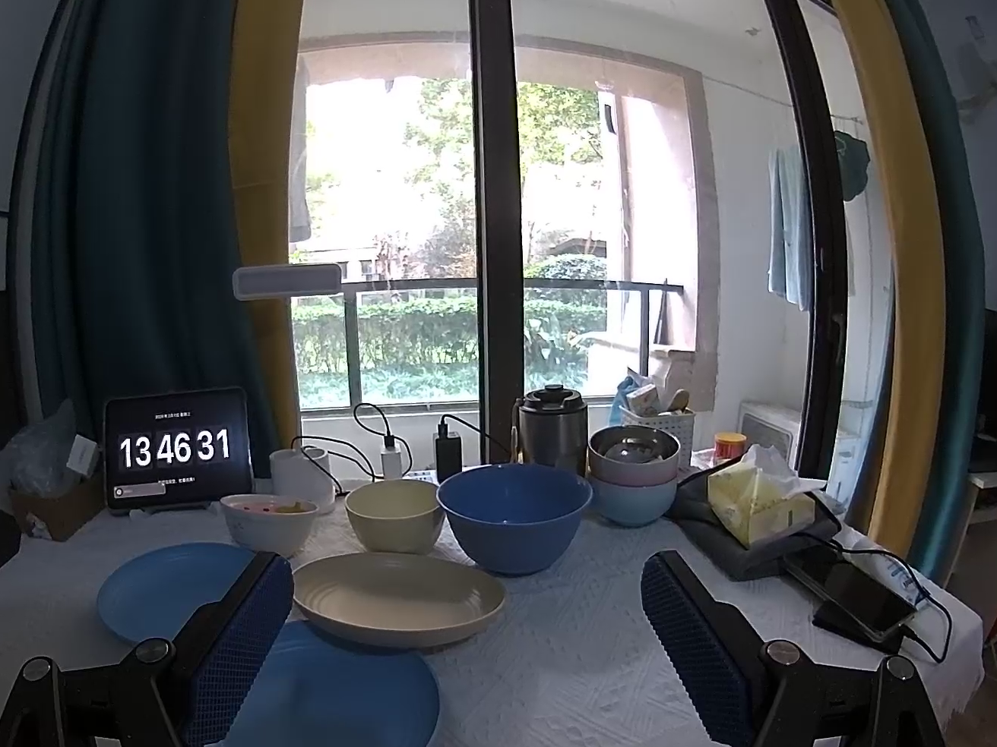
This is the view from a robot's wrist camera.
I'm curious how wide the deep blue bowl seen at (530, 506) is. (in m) About 0.127 meters
